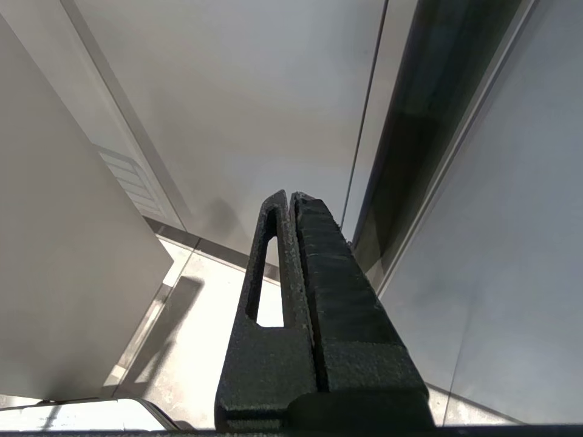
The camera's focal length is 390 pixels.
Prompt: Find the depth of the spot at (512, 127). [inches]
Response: 8.4 inches

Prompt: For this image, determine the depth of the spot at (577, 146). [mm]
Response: 208 millimetres

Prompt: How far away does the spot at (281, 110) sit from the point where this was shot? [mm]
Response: 401 millimetres

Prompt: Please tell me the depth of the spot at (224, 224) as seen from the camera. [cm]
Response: 68.8 centimetres

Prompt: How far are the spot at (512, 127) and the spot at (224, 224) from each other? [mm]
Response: 533 millimetres

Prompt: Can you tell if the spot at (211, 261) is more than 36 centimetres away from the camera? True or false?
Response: true

